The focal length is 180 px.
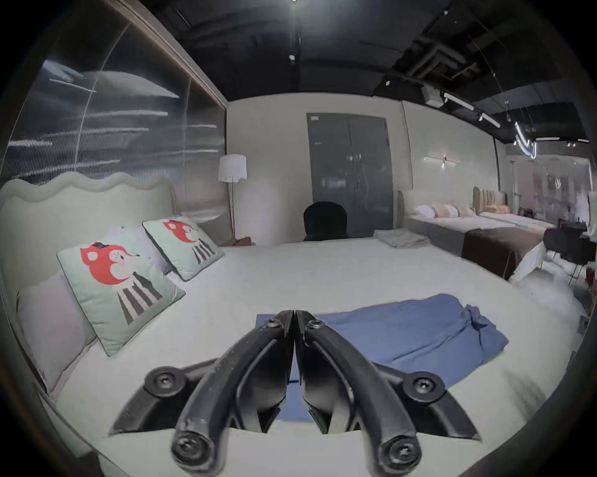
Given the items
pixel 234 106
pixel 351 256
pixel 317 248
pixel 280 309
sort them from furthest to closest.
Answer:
1. pixel 234 106
2. pixel 317 248
3. pixel 351 256
4. pixel 280 309

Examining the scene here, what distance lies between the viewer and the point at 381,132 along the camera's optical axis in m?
2.519

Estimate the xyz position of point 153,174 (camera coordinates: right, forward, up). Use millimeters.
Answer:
(-1156, 1033, 507)

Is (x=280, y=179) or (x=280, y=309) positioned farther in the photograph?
(x=280, y=179)

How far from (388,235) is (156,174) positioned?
188.5 cm

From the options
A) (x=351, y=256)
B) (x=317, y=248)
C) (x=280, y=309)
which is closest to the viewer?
(x=280, y=309)

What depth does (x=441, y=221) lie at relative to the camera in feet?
6.451

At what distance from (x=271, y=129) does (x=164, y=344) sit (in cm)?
298.2

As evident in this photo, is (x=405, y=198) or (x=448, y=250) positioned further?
(x=405, y=198)

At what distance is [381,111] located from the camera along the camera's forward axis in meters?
2.426

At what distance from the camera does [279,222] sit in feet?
9.121

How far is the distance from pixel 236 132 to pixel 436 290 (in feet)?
10.413

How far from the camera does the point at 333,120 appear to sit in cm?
247.5

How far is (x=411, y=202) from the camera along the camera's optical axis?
8.365 ft

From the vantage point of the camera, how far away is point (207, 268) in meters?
0.892

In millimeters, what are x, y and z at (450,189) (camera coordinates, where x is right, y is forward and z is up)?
(3120, 2675, 1006)

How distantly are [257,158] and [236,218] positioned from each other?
39.71 inches

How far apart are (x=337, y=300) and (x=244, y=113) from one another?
3.157 meters

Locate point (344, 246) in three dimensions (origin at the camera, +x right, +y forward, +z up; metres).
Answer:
(0.301, 1.145, -0.054)

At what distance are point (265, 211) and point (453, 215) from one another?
10.339ft

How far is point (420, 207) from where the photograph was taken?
8.009 feet

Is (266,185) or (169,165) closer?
(169,165)

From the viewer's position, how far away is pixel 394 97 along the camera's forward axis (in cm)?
234.1
